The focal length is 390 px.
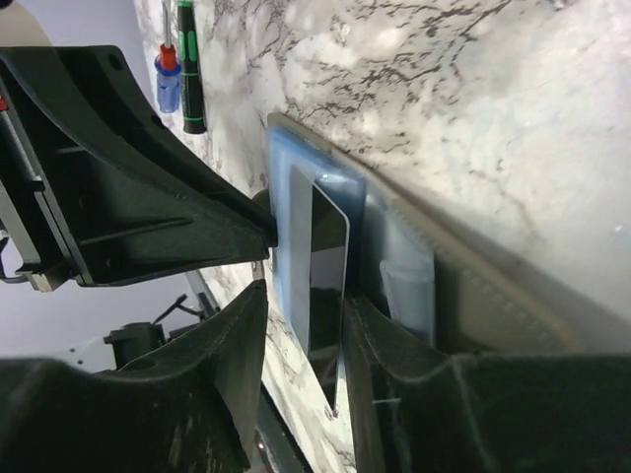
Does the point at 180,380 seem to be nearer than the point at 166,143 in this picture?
Yes

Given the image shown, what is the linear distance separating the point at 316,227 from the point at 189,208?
0.06 m

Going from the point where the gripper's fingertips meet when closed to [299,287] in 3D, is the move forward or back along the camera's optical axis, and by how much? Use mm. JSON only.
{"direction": "forward", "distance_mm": 22}

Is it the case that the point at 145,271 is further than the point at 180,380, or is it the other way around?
the point at 145,271

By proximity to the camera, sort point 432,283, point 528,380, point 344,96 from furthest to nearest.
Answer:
point 344,96, point 432,283, point 528,380

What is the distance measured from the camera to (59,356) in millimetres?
438

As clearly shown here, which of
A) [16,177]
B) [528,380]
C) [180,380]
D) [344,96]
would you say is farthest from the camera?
[16,177]

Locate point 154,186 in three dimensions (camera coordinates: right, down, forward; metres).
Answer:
(-0.070, -0.022, 0.163)

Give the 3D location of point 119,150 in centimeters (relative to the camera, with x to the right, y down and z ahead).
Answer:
(-8.3, -3.7, 16.0)

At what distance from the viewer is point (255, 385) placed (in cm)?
12.5

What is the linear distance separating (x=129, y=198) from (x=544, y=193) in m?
0.16

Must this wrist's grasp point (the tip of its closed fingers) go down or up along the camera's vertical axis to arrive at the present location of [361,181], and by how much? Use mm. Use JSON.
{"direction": "up", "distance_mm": 38}

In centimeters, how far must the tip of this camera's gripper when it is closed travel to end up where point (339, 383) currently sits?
7.3

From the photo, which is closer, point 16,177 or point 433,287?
point 433,287

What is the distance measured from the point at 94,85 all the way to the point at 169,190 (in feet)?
0.21

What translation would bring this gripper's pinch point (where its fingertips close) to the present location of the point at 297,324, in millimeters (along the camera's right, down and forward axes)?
(-4, 21, 34)

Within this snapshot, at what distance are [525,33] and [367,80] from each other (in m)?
0.05

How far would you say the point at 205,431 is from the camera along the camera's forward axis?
2.87 inches

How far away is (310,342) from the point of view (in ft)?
0.56

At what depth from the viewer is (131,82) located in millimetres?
188

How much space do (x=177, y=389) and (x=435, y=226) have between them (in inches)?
2.96

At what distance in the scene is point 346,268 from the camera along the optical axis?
13.6cm

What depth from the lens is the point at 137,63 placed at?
25.70 inches

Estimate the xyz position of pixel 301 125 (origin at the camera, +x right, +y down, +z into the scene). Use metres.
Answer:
(-0.007, -0.049, 0.166)

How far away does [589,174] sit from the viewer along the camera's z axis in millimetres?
68

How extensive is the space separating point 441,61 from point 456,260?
1.91 inches

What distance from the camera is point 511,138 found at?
0.08 m
